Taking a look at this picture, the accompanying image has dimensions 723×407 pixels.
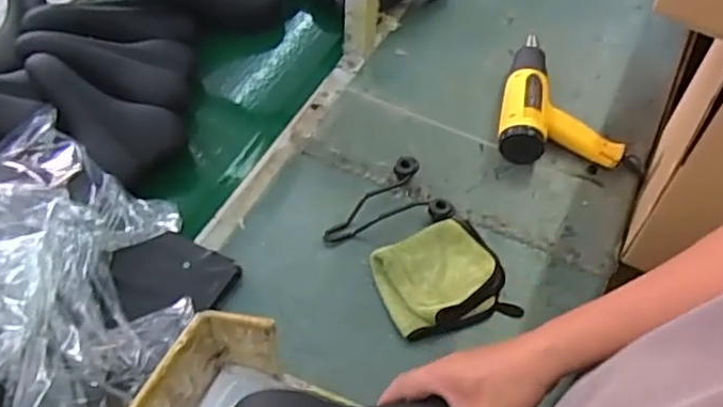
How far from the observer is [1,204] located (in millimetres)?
750

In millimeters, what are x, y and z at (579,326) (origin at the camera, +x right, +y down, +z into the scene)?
(175, 99, 519)

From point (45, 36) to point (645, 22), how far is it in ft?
3.484

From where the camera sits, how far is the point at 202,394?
26.15 inches

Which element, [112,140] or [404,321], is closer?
[404,321]

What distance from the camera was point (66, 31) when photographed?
1.037 metres

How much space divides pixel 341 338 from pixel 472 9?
72.4cm

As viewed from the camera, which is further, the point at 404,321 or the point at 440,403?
the point at 404,321

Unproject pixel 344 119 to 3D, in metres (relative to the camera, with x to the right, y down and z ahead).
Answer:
(-0.027, -0.135, 1.050)

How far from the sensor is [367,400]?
2.590 feet

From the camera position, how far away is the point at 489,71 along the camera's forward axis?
1161 mm

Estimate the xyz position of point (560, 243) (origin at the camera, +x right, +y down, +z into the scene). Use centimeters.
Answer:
(28.3, 5.6, 92.3)

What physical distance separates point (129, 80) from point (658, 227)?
80.5 cm

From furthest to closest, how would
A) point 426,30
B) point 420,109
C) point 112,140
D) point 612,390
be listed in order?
point 426,30
point 420,109
point 112,140
point 612,390

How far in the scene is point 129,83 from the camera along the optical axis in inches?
41.13

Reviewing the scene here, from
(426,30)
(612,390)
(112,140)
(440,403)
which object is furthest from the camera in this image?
(426,30)

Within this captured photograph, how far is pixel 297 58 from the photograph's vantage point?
50.81 inches

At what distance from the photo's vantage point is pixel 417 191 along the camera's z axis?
98.4 centimetres

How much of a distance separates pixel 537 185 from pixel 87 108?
0.676 m

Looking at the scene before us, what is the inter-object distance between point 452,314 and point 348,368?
5.94 inches

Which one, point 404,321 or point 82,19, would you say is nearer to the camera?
point 404,321

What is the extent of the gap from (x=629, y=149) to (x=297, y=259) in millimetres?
548

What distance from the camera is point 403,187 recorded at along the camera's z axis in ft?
3.224
